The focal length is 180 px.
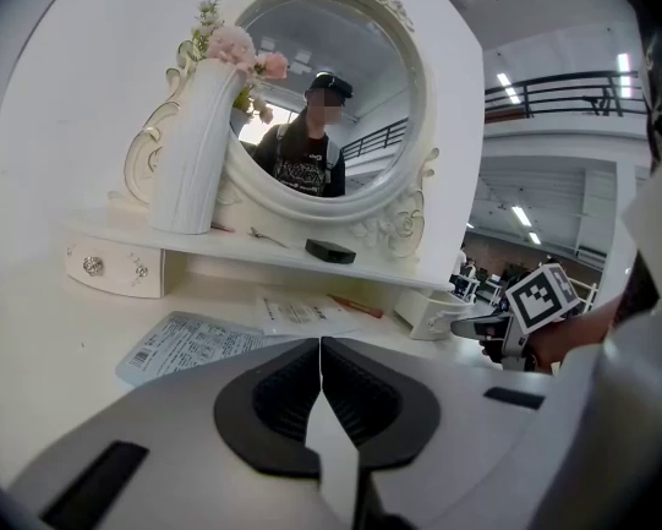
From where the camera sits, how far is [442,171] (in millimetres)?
441

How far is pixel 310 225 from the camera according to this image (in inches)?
13.57

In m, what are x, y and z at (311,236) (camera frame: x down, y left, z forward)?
(-0.055, 0.038, 0.355)

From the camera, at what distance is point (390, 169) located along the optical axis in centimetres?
38.1

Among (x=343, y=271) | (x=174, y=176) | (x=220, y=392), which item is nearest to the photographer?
(x=220, y=392)

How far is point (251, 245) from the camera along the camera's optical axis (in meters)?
0.245

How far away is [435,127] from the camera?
1.219 feet

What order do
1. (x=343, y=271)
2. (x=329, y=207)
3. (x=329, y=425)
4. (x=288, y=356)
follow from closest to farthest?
(x=288, y=356) < (x=329, y=425) < (x=343, y=271) < (x=329, y=207)

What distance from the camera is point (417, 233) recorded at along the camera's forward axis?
0.454m

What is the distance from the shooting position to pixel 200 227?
20.8cm

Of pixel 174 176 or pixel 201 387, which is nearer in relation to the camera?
pixel 201 387

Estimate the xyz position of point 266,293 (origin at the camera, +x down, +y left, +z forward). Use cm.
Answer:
(4.9, 11.1, 30.3)

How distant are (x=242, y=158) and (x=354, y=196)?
0.217m

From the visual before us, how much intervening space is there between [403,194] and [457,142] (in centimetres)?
30.9

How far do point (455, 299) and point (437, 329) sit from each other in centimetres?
11.6

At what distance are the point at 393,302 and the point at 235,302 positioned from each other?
11.43 inches

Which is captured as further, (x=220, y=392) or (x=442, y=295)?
(x=442, y=295)

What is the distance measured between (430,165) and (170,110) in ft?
1.828

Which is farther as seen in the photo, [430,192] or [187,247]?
[430,192]

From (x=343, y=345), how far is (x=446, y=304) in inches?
10.70

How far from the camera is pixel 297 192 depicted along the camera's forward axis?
0.307 metres

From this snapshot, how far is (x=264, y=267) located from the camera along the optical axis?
1.080ft

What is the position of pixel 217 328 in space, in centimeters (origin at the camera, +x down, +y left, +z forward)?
(7.5, 12.9, 18.5)
